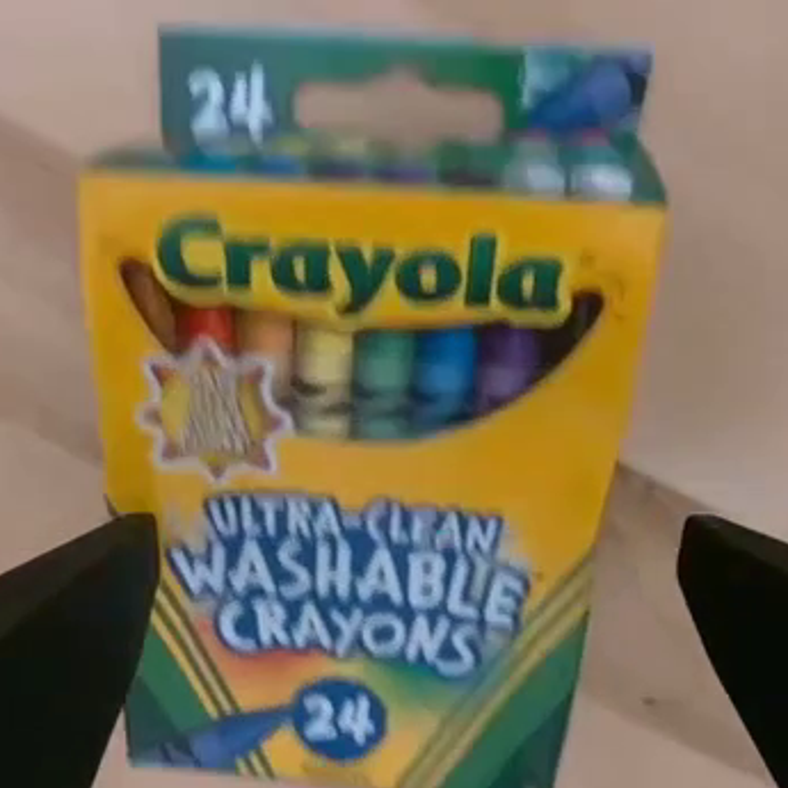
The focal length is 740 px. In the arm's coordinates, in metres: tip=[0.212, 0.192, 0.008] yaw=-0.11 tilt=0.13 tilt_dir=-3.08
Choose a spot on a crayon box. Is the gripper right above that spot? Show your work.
Crayon box: at (378, 435)
Spot straight below the gripper: (445, 515)
Gap right in the image ≈ -0.011 m
Gap up in the image ≈ 0.014 m
Image right, in the arm's axes = (cos(yaw), sin(yaw)) = (cos(-0.11), sin(-0.11)) = (0.994, -0.110)
Image up, in the arm's axes = (-sin(yaw), cos(yaw)) = (0.110, 0.994)
Move = gap right × image right + gap up × image up = -0.011 × (0.994, -0.110) + 0.014 × (0.110, 0.994) = (-0.009, 0.015) m
Target = tip + move = (0.212, 0.192) + (-0.009, 0.015) = (0.203, 0.207) m
Length of the move = √((-0.009)² + 0.015²) = 0.017 m
Lined up (within 0.02 m)? 0.017 < 0.02, so yes
